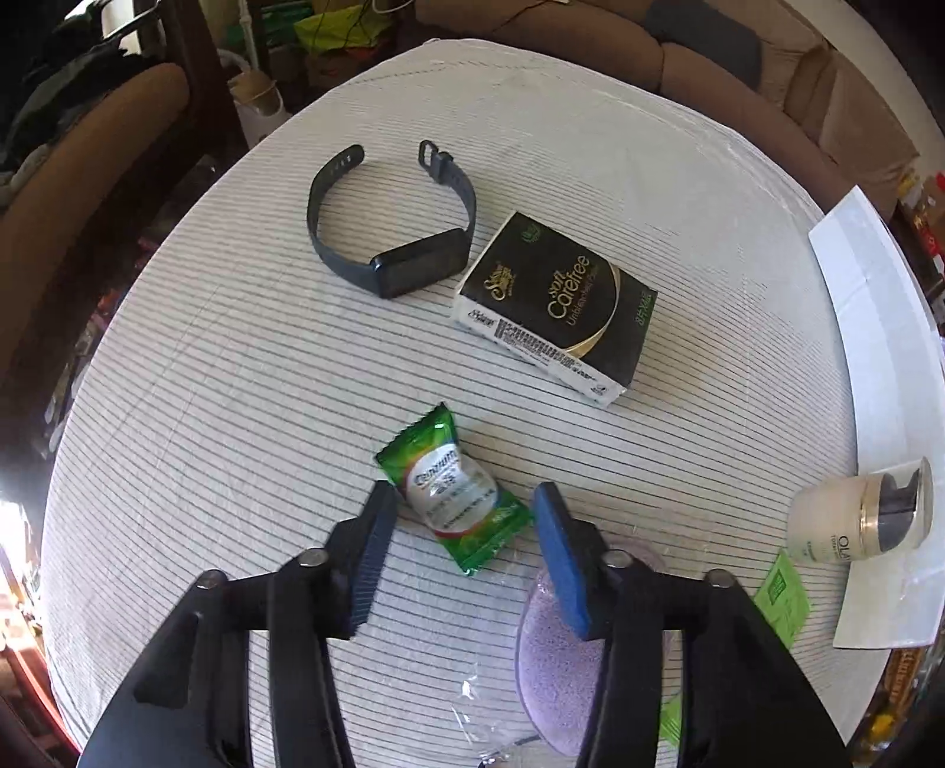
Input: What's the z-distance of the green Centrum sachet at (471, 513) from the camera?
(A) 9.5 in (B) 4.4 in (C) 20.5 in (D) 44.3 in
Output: B
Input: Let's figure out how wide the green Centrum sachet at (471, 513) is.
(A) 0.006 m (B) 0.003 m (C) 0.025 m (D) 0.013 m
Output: C
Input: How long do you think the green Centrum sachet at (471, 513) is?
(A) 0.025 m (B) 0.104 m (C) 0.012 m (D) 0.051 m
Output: D
